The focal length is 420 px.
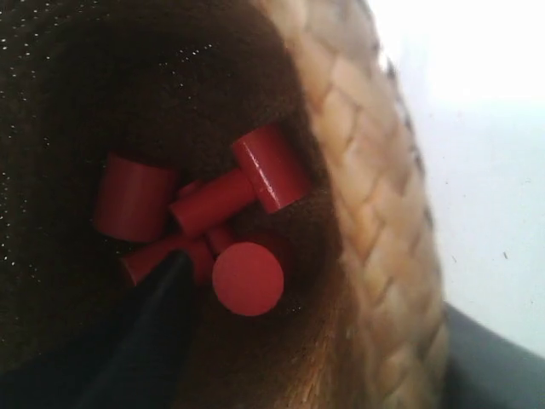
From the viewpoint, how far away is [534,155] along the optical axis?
305mm

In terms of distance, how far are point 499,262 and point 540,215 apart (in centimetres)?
4.4

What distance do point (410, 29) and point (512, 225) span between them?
0.533ft

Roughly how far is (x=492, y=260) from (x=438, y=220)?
0.047m

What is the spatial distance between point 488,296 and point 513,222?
5.6 cm

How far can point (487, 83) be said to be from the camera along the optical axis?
0.310 metres

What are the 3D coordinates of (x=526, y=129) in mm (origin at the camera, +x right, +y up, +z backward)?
(184, 42, -306)

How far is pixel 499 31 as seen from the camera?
0.309 metres

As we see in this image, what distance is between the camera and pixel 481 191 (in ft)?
1.018

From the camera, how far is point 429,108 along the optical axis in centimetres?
31.6

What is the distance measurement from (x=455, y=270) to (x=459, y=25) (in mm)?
181

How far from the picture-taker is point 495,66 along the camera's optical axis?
0.309m

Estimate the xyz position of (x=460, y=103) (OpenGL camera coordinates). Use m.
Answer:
(0.140, 0.062, -0.313)

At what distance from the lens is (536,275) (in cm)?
30.4

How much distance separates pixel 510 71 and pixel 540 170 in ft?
0.246

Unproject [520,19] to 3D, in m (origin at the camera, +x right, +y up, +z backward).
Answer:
(0.181, 0.122, -0.307)

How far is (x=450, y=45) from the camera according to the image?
31.4 cm

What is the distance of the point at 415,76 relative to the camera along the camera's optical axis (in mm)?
318
